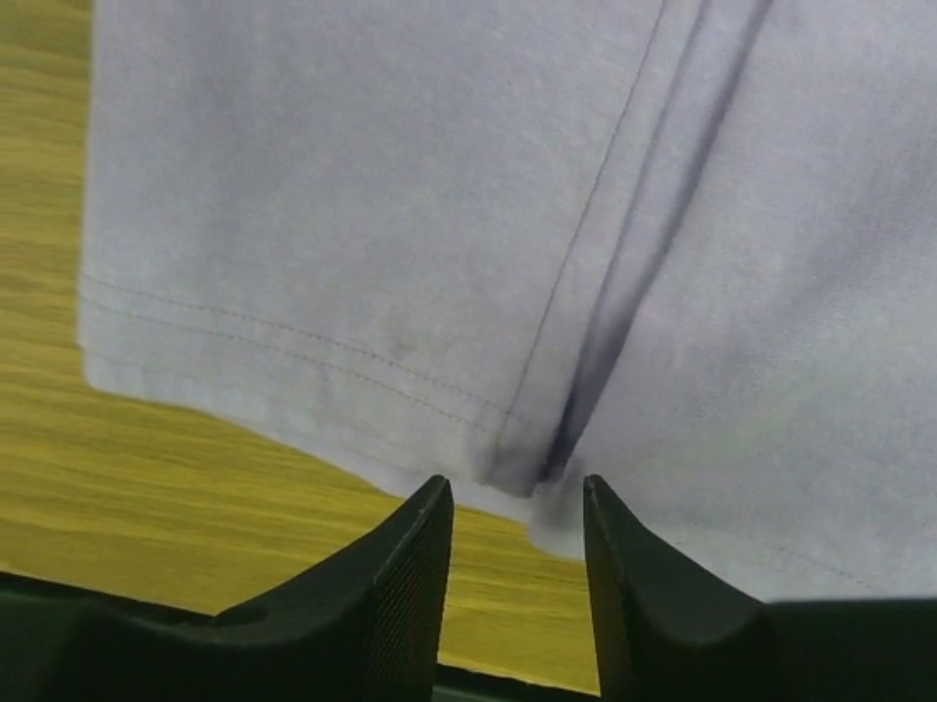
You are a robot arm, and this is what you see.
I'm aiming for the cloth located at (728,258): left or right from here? Right, judging by the image.
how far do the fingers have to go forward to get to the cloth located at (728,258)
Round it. The cloth located at (728,258): 0.04 meters.
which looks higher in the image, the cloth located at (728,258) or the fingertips In the image, the cloth located at (728,258) appears higher than the fingertips.
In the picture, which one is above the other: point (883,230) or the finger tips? In the picture, point (883,230) is above the finger tips.
